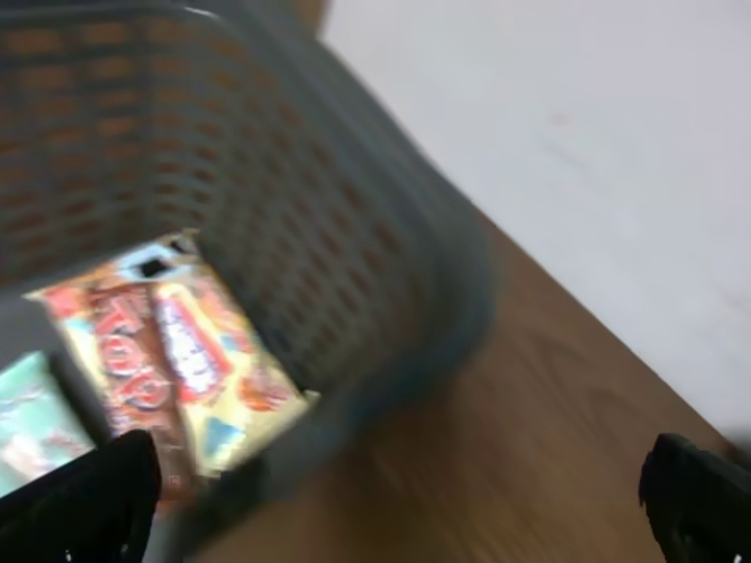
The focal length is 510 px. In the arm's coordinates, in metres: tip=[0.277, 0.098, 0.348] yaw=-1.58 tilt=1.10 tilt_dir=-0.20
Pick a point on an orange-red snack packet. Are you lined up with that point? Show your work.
Orange-red snack packet: pixel (163, 371)
Going straight down, the gripper lands: below the image
Offset right in the image ≈ -0.074 m
Offset up in the image ≈ 0.133 m
Image right, in the arm's axes = (cos(yaw), sin(yaw)) = (cos(-1.58), sin(-1.58)) = (-0.009, -1.000)
Image up, in the arm's axes = (-sin(yaw), cos(yaw)) = (1.000, -0.009)
Move = offset right × image right + offset up × image up = -0.074 × (-0.009, -1.000) + 0.133 × (1.000, -0.009) = (0.134, 0.073) m
New position = tip + move = (0.277, 0.098) + (0.134, 0.073) = (0.411, 0.171) m
Distance to move = √(0.134² + 0.073²) = 0.153 m
Lined up (within 0.02 m)? 0.153 ≥ 0.02, so no
